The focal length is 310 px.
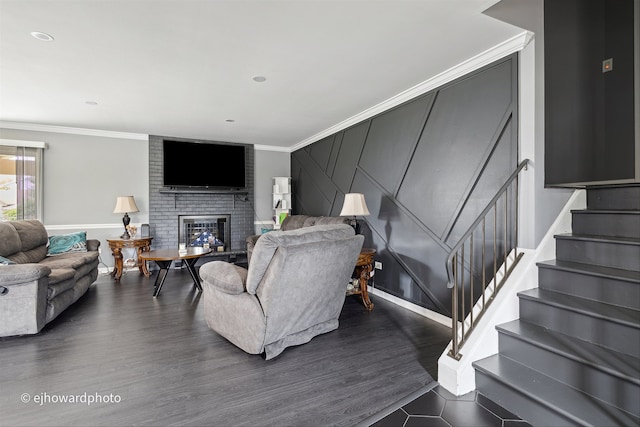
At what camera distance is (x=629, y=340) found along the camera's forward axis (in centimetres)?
162

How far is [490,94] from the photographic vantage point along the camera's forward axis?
272 cm

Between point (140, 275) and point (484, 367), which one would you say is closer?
point (484, 367)

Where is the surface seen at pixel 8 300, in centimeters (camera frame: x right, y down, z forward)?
(-273, 76, 271)

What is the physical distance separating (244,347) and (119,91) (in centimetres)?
327

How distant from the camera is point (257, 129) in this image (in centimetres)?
546

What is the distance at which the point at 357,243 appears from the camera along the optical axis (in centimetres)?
270

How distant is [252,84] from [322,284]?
92.2 inches

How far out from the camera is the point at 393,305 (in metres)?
3.72

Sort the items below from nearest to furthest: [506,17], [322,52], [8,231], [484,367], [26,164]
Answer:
[484,367]
[506,17]
[322,52]
[8,231]
[26,164]

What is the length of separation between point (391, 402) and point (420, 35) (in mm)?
2662

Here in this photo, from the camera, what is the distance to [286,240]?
2230 millimetres

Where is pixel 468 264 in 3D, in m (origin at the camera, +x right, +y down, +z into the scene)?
(1.38, 0.47, 2.88)

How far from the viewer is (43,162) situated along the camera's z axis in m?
5.13

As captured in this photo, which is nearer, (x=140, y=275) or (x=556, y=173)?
(x=556, y=173)

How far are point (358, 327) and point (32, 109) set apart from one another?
5158 mm

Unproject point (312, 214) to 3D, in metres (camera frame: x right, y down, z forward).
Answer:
(-0.15, 0.02, 5.98)

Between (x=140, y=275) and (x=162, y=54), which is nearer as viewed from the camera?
(x=162, y=54)

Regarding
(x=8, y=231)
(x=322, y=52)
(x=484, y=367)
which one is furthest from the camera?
(x=8, y=231)

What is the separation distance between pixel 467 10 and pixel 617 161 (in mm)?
1517

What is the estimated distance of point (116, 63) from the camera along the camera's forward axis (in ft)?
9.58

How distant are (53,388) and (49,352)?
0.67 m

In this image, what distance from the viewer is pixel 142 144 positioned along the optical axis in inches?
230
